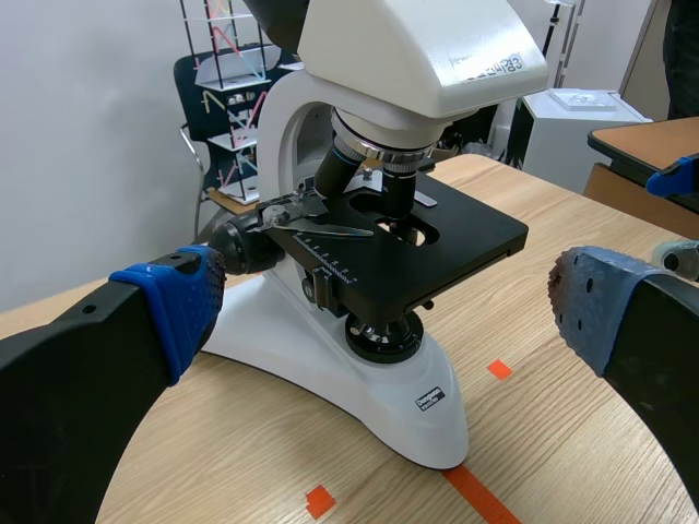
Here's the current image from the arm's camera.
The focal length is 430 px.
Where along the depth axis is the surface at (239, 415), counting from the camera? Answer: Approximately 0.385 m
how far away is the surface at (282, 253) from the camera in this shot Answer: Approximately 0.379 m
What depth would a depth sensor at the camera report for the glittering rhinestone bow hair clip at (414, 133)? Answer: No glittering rhinestone bow hair clip visible
